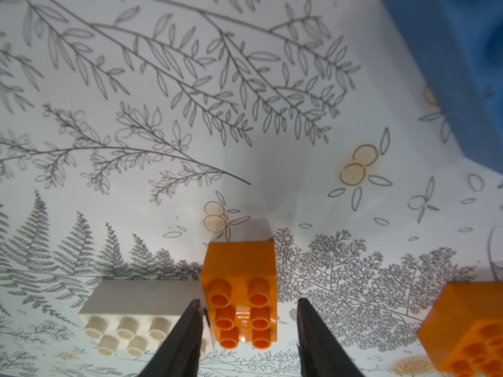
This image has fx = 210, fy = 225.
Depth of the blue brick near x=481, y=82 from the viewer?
51 millimeters.
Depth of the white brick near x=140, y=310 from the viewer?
103 millimeters.
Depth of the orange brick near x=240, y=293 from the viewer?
89 millimeters.
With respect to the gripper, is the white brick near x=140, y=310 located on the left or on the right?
Left.
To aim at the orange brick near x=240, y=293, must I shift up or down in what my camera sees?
Up.
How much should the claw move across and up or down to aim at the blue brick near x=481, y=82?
Right 56 millimeters, up 87 millimeters.
